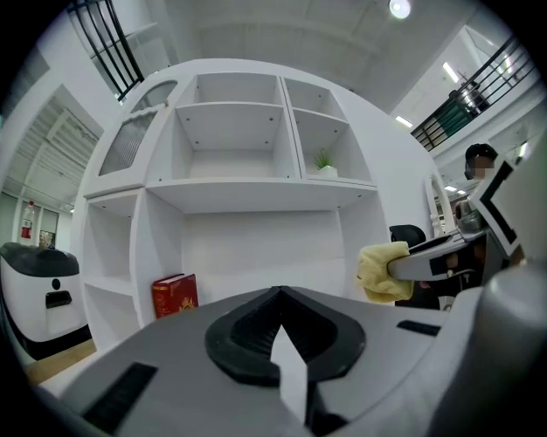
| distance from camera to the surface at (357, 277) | 16.4 centimeters |
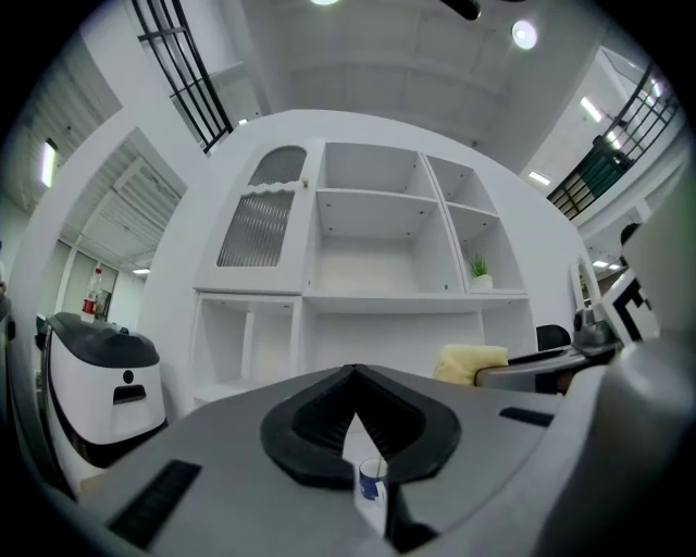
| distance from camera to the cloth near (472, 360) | 13.4 centimeters |
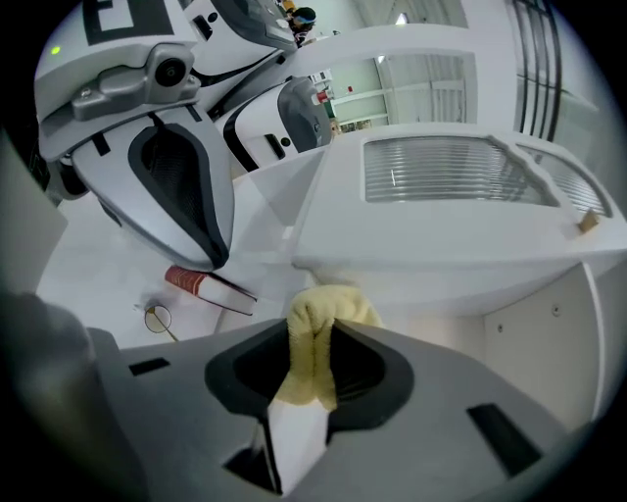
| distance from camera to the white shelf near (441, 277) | 9.9 centimeters |
